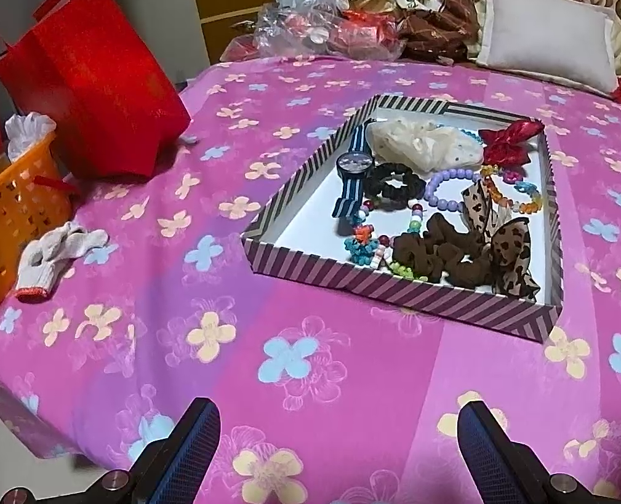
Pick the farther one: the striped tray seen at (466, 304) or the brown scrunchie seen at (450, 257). The brown scrunchie, it's more distant.
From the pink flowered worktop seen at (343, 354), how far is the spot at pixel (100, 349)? It comes to 19.3 centimetres.
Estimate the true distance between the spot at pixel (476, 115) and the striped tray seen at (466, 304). The distance is about 32.5 centimetres.
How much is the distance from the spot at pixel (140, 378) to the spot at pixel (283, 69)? 76.6 centimetres
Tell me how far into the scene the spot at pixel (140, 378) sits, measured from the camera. Roughly 23.7 centimetres from the viewpoint.
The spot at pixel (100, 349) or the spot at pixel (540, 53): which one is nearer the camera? The spot at pixel (100, 349) is the nearer one.
